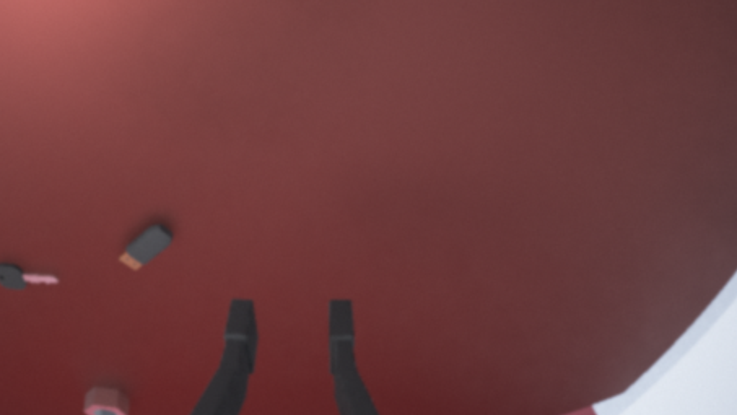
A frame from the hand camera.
From the camera's viewpoint, the closer of the nut at x=106, y=401 and the key at x=18, y=277 is the key.
From the camera's viewpoint, the closer of the plug at x=147, y=246 and pixel x=407, y=261 is the plug at x=147, y=246.
From the camera's viewpoint, the closer of pixel x=8, y=231 and pixel x=47, y=91 is pixel x=47, y=91.
